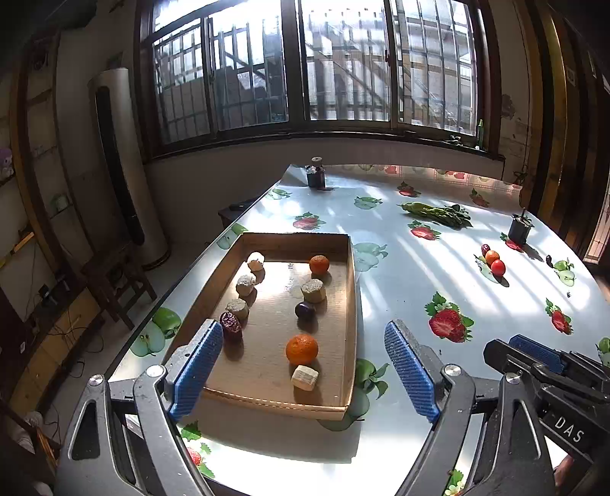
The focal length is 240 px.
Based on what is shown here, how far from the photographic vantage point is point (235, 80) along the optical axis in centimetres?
123.6

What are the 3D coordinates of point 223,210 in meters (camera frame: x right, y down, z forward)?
(-0.486, -0.281, 1.345)

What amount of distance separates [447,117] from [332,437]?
163.0 cm

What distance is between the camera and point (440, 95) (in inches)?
39.48

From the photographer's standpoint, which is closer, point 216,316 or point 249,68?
point 216,316

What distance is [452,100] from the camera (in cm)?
99.5

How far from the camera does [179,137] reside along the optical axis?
1598 millimetres

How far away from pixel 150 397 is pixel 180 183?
1908 millimetres

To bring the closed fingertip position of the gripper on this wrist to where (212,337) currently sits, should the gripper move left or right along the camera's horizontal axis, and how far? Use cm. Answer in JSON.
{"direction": "left", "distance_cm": 4.4}

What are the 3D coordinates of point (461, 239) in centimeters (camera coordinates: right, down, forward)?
(34.7, -3.8, 43.3)

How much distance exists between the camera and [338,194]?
67.2 cm

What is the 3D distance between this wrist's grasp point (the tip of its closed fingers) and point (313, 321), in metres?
0.172

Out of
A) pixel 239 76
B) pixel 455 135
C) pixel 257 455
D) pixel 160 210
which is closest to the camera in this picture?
pixel 257 455

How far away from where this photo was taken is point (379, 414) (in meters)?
0.188

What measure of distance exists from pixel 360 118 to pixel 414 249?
1214mm

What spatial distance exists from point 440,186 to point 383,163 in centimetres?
66.6

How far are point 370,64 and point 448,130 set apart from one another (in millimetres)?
633

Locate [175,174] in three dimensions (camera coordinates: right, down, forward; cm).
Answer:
(-101.0, -65.0, 156.6)

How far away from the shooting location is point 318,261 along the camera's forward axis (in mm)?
362

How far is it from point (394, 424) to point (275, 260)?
1.042 feet

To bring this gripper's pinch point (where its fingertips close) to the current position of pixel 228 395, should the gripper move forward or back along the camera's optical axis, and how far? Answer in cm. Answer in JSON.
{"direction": "forward", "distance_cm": 4.9}

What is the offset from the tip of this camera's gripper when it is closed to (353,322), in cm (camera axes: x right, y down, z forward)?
(5.7, 4.0, 12.8)

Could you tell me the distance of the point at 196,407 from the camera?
0.657 feet

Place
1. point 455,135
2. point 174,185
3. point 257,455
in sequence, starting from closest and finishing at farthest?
1. point 257,455
2. point 455,135
3. point 174,185

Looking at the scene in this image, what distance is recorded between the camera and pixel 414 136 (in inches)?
44.90

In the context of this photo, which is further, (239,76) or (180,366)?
(239,76)

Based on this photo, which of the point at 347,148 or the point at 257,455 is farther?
the point at 347,148
